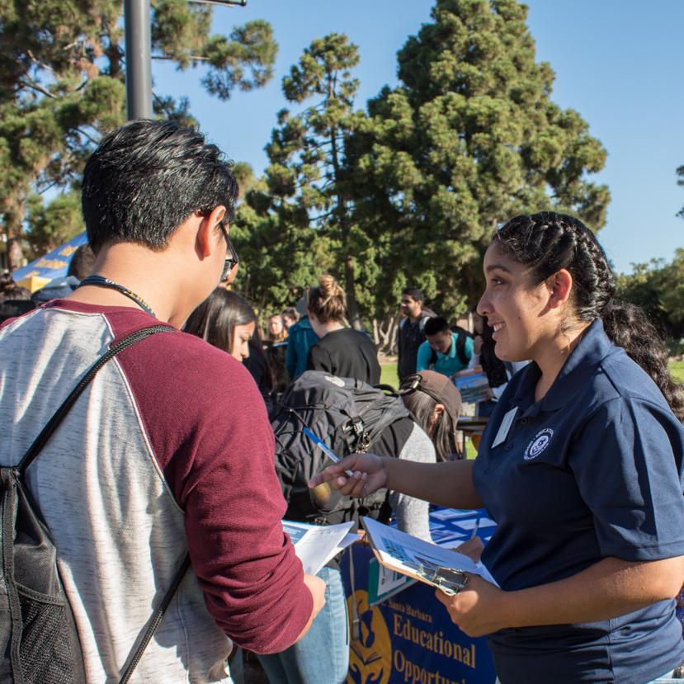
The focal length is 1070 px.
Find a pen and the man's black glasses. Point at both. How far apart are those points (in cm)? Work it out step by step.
Pen: pixel (324, 448), depth ≈ 185.2 cm
Man's black glasses: pixel (229, 255), depth ≈ 140.4 cm
Offset across the image ≈ 32.1 cm
Depth offset = 185.2 − 140.4 = 44.8 cm
Total distance = √(offset across the image² + depth offset²) = √(32.1² + 44.8²) = 55.1 cm
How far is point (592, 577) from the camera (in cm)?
130.1
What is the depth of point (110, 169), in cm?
122.4
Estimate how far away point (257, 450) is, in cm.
115.5
